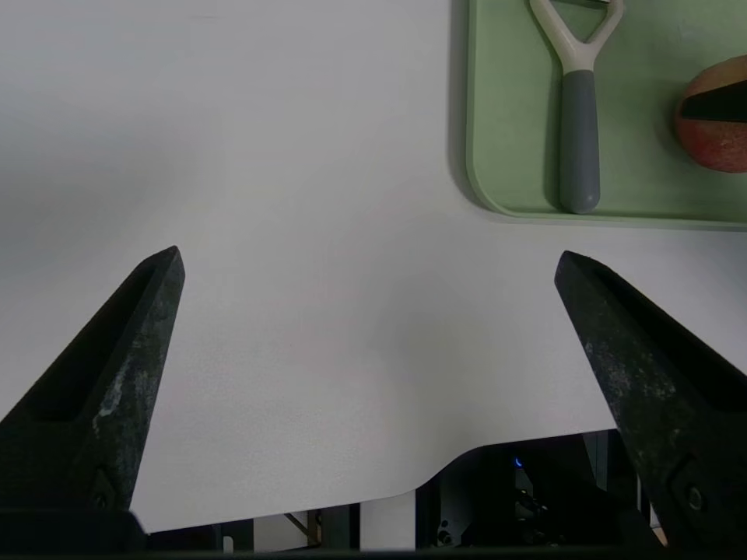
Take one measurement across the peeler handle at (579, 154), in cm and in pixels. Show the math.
Real size ≈ 8.6 cm
Edge pixels: (579, 70), (579, 213)
Apparent size = 213 - 70 = 143 px
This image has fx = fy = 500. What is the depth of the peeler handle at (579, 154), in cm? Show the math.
Depth = focal length × real size / apparent size = 500 × 8.6 / 143 = 30.1 cm
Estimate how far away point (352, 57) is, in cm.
27.3
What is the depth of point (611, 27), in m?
0.310
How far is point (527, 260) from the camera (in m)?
0.314
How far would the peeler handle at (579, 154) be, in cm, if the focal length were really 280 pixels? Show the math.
Depth = focal length × real size / apparent size = 280 × 8.6 / 143 = 16.8 cm
